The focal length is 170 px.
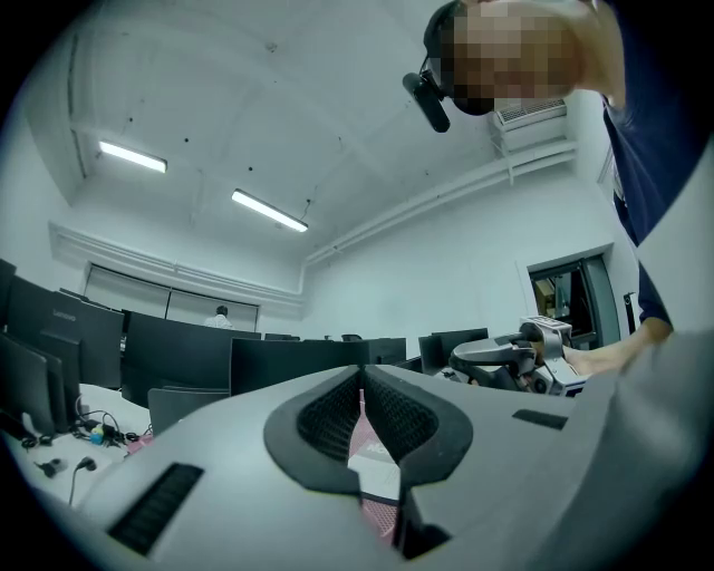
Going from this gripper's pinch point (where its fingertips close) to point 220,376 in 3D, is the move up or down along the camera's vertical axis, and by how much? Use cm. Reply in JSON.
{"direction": "down", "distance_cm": 30.7}

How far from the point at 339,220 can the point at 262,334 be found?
263.4cm

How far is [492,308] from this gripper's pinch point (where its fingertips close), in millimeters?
1998

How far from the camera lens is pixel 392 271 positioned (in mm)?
2454

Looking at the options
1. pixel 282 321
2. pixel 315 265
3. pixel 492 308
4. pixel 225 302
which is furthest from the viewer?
pixel 315 265

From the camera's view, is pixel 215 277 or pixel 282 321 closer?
pixel 215 277

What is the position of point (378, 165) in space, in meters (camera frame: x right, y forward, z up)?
(0.290, 1.977, 1.615)

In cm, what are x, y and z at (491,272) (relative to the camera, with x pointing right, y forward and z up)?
(148.6, 157.4, 14.0)

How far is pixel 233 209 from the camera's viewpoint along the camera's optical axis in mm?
2335

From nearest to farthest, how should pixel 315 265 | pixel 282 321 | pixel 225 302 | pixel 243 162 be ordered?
pixel 243 162
pixel 225 302
pixel 282 321
pixel 315 265

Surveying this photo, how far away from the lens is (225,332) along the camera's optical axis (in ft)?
1.821

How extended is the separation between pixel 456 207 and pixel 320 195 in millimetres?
2021

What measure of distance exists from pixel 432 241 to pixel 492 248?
0.771m

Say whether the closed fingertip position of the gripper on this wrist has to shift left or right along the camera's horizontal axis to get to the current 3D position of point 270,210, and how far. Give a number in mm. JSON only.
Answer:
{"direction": "left", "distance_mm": 1135}

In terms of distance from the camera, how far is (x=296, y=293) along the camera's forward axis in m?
3.164

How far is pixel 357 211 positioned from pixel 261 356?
9.378 feet

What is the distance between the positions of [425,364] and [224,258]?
126.11 inches

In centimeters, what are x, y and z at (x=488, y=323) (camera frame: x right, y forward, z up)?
(138.1, 149.4, -41.0)

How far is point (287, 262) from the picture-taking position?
331.3 cm

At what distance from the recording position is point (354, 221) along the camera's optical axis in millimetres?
3047

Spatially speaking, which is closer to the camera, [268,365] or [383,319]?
[268,365]

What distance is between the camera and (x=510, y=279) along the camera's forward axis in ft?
4.659

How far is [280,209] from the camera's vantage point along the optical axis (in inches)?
101.84

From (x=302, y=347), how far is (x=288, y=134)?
2.284 meters

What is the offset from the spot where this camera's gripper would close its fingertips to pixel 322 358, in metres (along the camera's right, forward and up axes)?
(-0.119, 0.407, -0.186)

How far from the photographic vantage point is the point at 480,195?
178.2 centimetres
